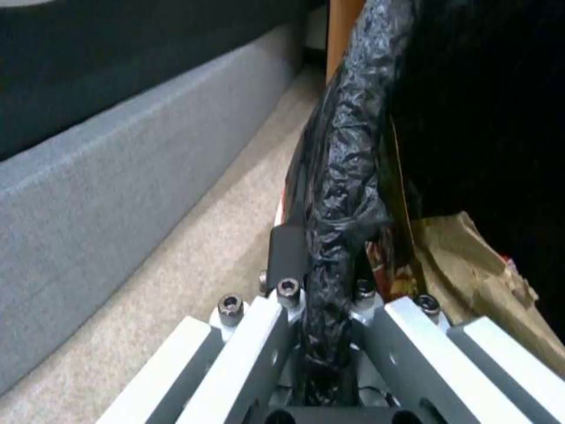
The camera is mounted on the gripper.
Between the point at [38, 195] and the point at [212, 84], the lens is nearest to the point at [38, 195].
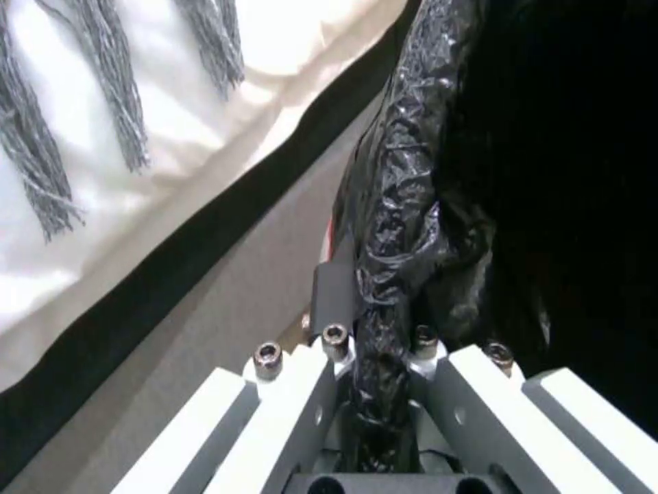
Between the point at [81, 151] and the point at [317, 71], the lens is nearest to the point at [81, 151].
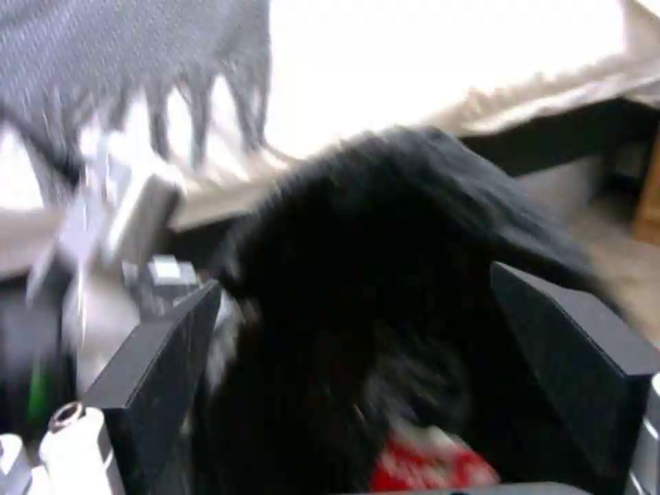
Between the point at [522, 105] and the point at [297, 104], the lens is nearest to the point at [297, 104].
